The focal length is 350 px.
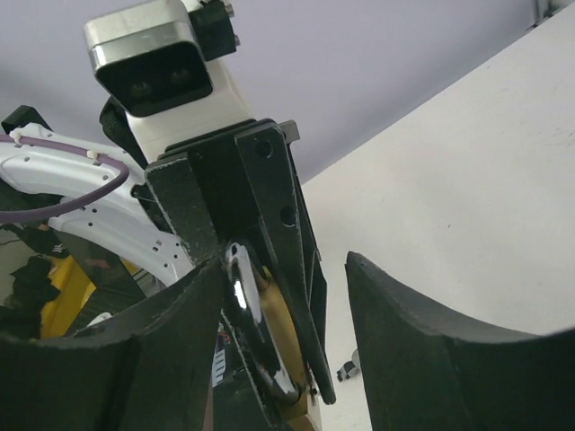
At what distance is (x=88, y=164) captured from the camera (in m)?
0.333

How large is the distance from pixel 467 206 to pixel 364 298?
0.447 meters

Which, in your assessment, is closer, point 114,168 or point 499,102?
point 114,168

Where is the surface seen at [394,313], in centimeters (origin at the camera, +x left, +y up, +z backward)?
(-2.6, -2.3, -8.4)

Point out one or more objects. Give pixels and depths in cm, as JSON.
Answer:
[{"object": "padlock", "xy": [289, 359], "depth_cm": 14.5}]

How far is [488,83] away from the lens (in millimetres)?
622

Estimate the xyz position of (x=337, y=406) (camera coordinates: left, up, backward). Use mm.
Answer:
(-61, -230, -430)

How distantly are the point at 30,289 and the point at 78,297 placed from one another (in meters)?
0.347

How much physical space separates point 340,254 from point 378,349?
0.482 m

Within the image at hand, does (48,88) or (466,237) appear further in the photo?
(48,88)

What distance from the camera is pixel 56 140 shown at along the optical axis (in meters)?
0.353

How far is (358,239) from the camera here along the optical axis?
575 mm

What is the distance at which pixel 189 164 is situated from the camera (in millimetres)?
157

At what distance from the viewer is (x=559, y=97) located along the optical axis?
0.519 meters

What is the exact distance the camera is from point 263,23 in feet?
2.034

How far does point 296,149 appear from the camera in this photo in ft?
2.604

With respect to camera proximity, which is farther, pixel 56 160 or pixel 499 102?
pixel 499 102

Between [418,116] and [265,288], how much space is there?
2.065 feet
